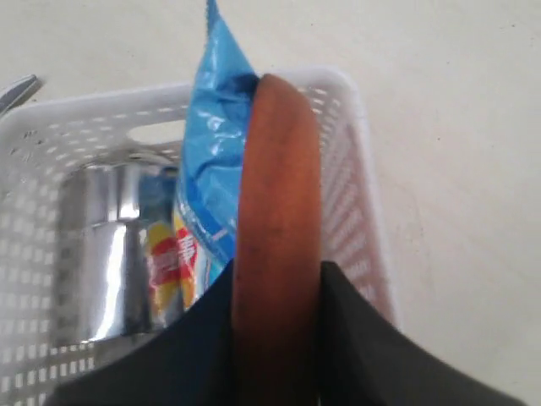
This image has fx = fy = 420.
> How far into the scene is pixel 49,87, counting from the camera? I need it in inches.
10 in
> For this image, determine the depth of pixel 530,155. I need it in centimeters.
24 cm
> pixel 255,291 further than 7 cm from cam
yep
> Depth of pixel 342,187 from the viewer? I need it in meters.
0.24 m
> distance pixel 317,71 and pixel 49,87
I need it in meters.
0.17 m
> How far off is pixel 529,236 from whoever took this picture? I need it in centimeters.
23 cm
